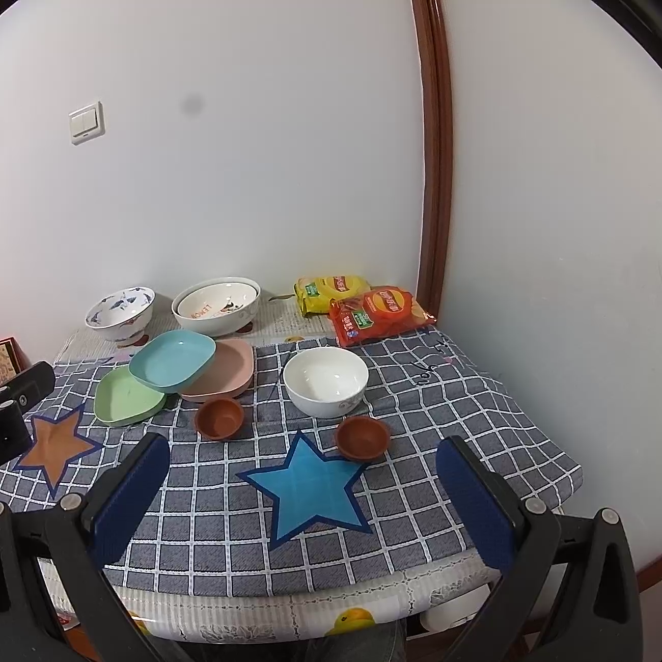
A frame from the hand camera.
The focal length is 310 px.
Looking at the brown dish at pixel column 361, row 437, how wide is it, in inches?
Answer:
about 3 inches
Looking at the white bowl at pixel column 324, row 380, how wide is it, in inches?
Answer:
about 5 inches
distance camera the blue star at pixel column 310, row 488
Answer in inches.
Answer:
about 14 inches
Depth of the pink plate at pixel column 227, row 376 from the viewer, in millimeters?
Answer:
about 536 millimeters
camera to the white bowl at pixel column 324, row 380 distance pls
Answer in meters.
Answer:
about 0.49 meters
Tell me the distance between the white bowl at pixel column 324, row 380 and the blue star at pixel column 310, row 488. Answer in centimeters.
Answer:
about 18 centimeters
